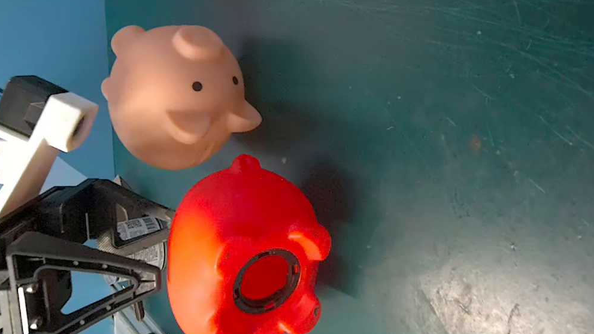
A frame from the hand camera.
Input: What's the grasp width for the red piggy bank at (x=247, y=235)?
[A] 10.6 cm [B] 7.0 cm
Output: [A] 10.6 cm
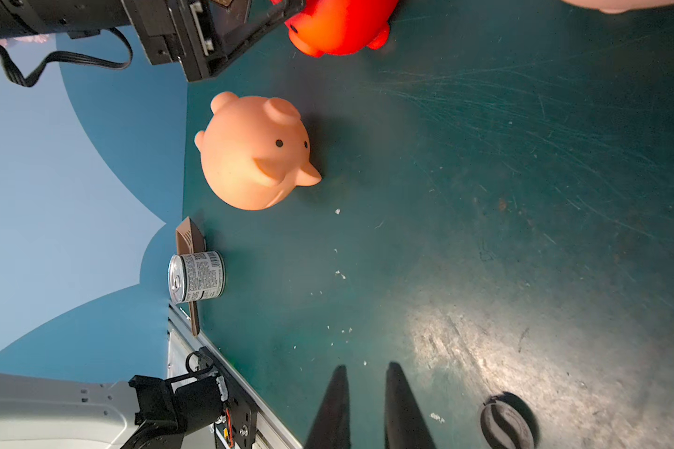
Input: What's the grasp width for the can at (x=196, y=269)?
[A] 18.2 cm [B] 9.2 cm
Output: [B] 9.2 cm
